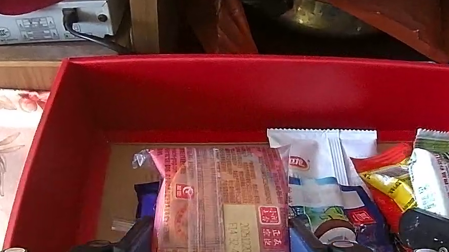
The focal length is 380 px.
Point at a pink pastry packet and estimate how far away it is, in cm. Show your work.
Location: (220, 229)
Opposite edges: (154, 229), (287, 223)
Size in the image = √((287 − 154)² + (229 − 223)²) = 133 px
Real size ≈ 4.9 cm
Depth = focal length × real size / size in the image = 380 × 4.9 / 133 = 14.0 cm
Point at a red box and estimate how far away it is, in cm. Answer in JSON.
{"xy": [266, 96], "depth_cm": 23.0}
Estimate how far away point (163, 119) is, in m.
0.243
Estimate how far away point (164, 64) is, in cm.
21.1
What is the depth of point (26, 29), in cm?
25.6
